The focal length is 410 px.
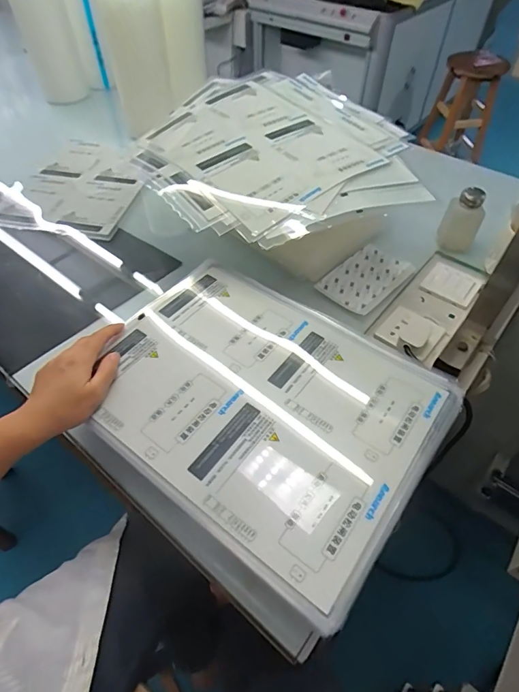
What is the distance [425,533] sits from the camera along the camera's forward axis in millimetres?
1152

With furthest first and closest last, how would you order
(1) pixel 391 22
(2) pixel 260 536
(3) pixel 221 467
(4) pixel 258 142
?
(1) pixel 391 22, (4) pixel 258 142, (3) pixel 221 467, (2) pixel 260 536

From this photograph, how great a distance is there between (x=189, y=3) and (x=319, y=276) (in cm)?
83.5

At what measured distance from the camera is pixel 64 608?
46.9cm

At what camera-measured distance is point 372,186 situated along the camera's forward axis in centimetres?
61.1

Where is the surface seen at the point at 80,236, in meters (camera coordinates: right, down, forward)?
(-0.861, -0.528, 1.964)

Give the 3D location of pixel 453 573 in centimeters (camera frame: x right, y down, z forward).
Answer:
(52.4, 61.3, 110.2)

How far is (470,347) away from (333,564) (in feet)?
1.319

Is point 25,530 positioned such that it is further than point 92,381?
Yes

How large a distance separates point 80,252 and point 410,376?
1894mm

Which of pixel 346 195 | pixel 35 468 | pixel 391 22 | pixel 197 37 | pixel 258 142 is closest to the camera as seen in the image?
pixel 346 195

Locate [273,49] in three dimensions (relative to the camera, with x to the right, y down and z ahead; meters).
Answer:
(0.081, -1.721, 2.374)

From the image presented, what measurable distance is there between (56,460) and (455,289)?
1179 mm

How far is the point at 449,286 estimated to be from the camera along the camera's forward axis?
731 mm

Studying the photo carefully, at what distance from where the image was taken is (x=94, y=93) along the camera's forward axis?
135.0 centimetres

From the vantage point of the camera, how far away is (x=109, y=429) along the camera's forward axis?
1.455 feet

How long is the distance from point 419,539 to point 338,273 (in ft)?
2.796

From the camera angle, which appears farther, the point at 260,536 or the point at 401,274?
the point at 401,274

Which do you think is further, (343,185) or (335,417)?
(343,185)

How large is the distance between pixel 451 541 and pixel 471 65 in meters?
2.388

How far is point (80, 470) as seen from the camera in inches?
49.92

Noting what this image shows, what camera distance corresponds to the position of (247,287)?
1.901ft

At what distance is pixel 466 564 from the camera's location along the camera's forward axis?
3.590 ft
